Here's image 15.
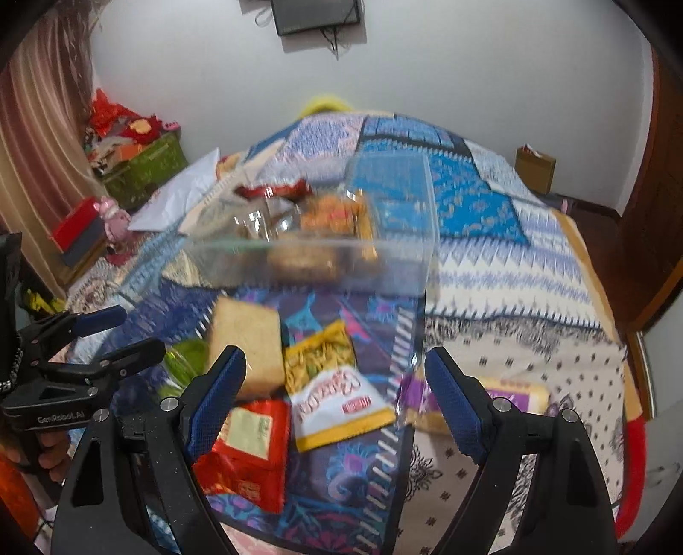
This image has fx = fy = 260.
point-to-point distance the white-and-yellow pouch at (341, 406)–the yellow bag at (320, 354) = 4.4 centimeters
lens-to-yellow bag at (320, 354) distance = 19.3 centimeters
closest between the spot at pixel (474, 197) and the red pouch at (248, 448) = the red pouch at (248, 448)
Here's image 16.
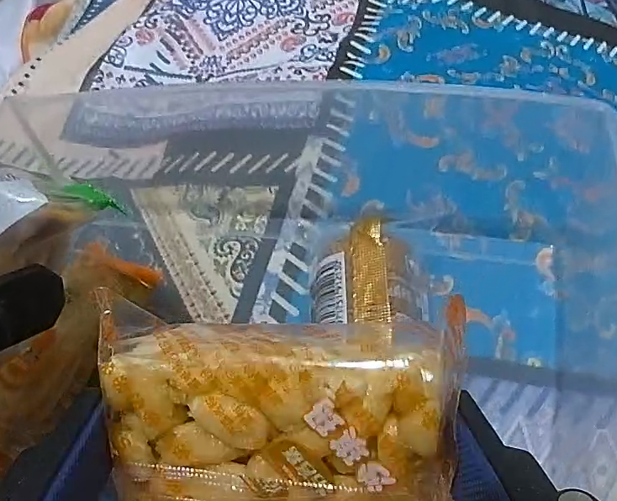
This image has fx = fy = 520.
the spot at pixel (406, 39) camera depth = 29.3 centimeters
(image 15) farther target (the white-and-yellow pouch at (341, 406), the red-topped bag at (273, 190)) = the red-topped bag
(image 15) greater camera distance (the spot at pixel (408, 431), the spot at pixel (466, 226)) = the spot at pixel (466, 226)
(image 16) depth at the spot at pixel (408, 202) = 22.4 centimeters
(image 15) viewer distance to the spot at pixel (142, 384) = 21.3 centimeters
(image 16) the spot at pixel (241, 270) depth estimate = 21.9 centimeters
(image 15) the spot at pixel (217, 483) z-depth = 11.1 centimeters
